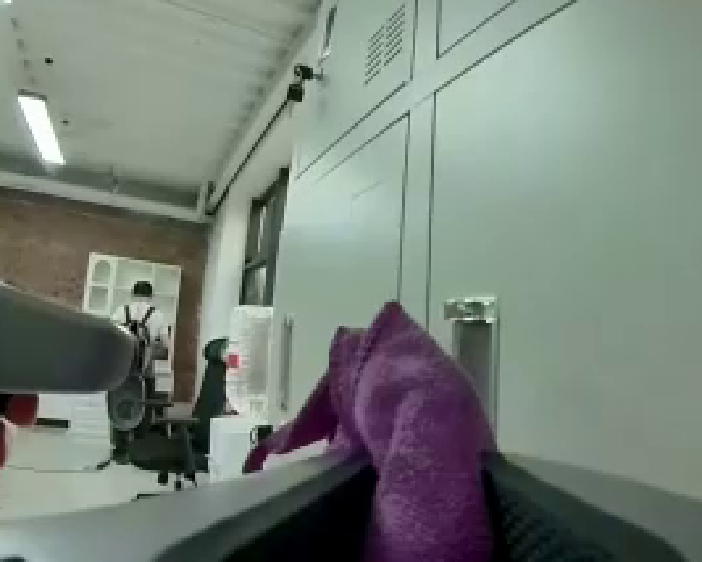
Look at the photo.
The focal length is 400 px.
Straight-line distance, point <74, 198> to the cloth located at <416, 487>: 499.6 cm.
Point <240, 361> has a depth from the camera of 155.1 cm.
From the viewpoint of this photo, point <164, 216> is 429.8 cm away.
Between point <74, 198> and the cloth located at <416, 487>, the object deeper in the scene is point <74, 198>.
